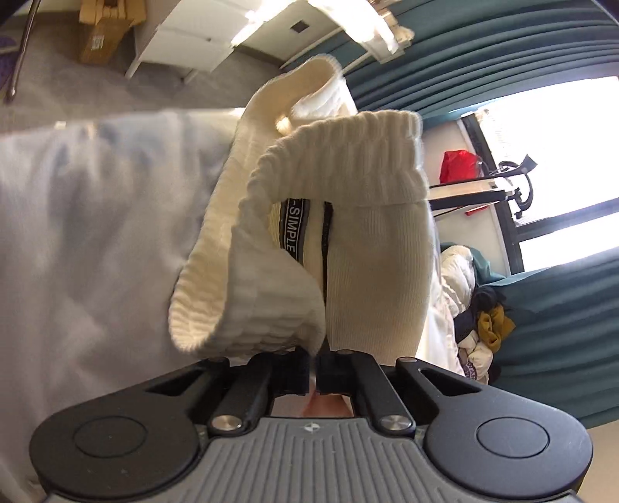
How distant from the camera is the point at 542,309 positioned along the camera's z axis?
1220 mm

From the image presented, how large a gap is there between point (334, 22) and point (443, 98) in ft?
2.604

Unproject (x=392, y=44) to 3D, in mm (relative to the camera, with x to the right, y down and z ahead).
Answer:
(379, -1070, 1034)

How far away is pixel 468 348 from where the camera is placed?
1.117m

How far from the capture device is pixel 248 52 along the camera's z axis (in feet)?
4.258

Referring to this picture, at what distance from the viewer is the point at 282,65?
5.076ft

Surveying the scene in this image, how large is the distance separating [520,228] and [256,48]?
1.885m

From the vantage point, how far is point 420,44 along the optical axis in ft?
3.935

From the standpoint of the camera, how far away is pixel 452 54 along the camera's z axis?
3.715 ft

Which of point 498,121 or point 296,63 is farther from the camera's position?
point 296,63

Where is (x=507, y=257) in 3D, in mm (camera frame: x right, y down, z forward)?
(1149, -69, 1428)

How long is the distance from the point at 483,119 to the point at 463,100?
0.871 ft

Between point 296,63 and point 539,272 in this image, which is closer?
point 539,272

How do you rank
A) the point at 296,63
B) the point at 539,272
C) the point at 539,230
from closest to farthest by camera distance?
1. the point at 539,272
2. the point at 539,230
3. the point at 296,63

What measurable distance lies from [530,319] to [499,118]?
3.925 ft

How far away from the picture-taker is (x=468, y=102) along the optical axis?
46.05 inches

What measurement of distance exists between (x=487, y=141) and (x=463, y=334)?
3.754ft

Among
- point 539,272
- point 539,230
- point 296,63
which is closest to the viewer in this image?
point 539,272

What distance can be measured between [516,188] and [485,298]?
538mm

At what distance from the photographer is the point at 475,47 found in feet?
3.431

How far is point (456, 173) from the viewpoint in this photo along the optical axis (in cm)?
123.1

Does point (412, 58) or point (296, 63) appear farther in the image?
point (296, 63)

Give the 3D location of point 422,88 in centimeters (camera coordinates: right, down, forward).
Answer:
(60.7, -99.3, 128.6)
